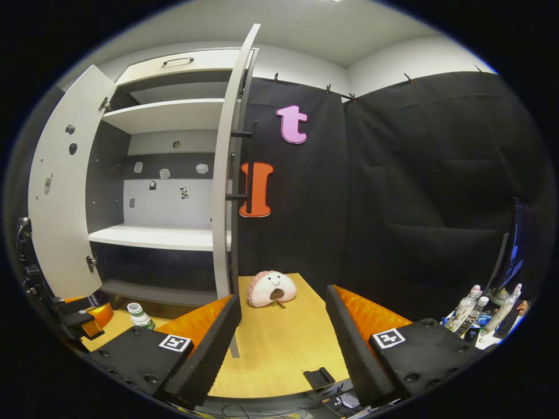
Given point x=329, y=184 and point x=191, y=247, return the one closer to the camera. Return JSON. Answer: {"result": "point x=191, y=247"}
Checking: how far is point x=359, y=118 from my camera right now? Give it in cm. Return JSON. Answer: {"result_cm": 107.1}
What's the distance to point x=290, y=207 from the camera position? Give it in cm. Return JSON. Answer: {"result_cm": 102.1}
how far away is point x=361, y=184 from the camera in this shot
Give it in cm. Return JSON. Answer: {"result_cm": 105.2}
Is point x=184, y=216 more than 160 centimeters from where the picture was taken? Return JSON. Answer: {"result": false}
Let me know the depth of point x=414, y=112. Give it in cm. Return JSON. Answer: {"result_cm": 71.5}
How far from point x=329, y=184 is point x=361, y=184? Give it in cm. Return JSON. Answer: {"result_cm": 20.4}
